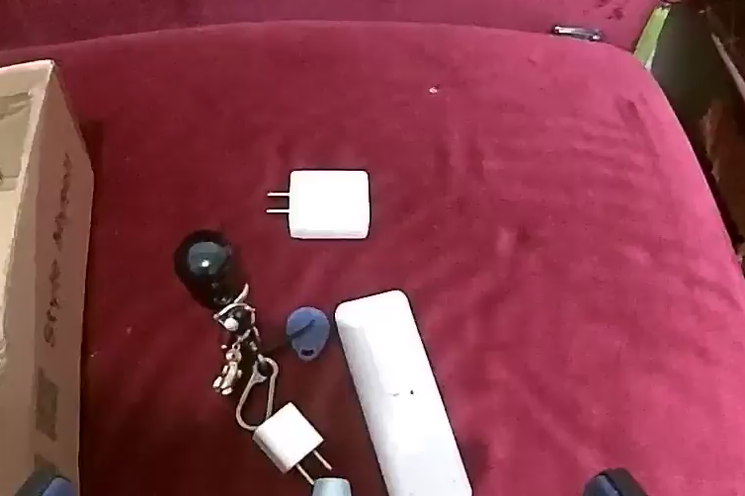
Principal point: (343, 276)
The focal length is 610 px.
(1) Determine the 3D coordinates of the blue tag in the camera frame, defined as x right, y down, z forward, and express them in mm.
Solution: (-17, 17, 371)
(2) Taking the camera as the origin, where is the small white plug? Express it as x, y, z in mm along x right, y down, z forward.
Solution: (-25, 76, 328)
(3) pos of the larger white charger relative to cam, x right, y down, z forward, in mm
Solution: (-2, -59, 383)
